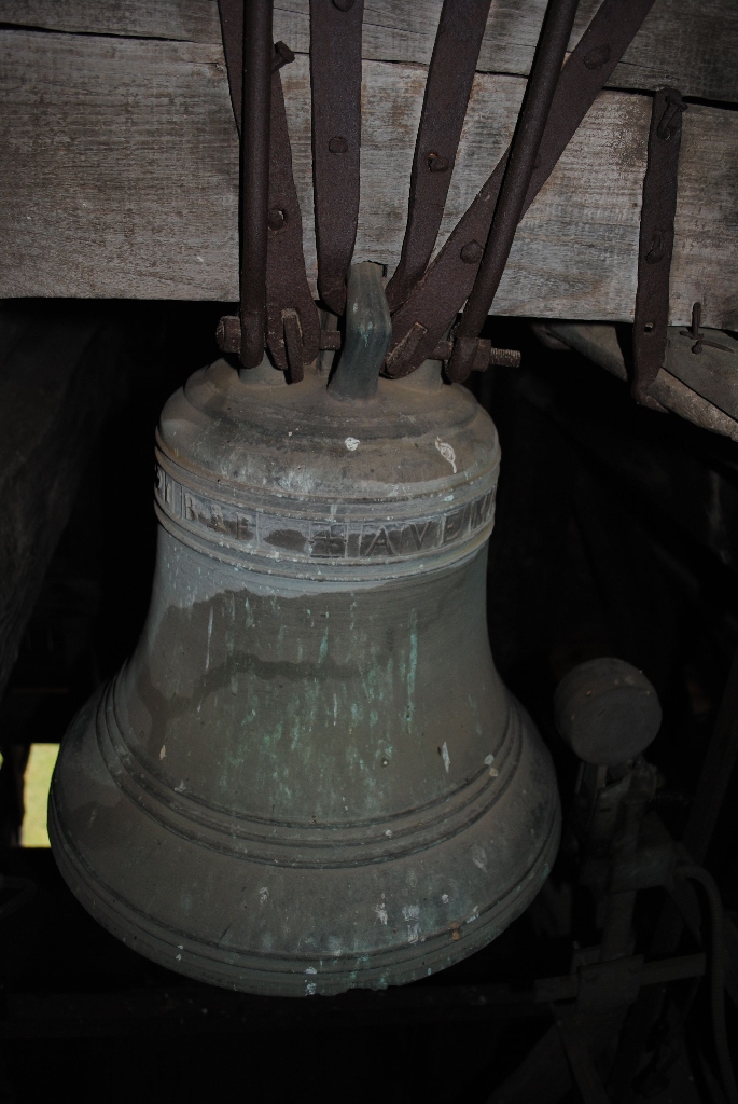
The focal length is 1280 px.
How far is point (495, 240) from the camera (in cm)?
123.7
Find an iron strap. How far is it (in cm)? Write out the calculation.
Position in the image: (656, 243)
Endpoints: (643, 404), (667, 88)
Size in the image = sqrt((667 - 643)^2 + (404 - 88)^2) = 317 px
Actual size ≈ 33.3 cm
Distance from the camera = focal length * actual size / size in the image = 1280 * 33.3 / 317 = 134.5 cm
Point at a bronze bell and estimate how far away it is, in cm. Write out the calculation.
Position in the image: (315, 697)
Endpoints: (287, 990), (359, 266)
Size in the image = sqrt((359 - 287)^2 + (990 - 266)^2) = 728 px
Actual size ≈ 77.8 cm
Distance from the camera = focal length * actual size / size in the image = 1280 * 77.8 / 728 = 136.8 cm
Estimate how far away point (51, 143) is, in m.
1.236
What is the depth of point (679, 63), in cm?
127.2
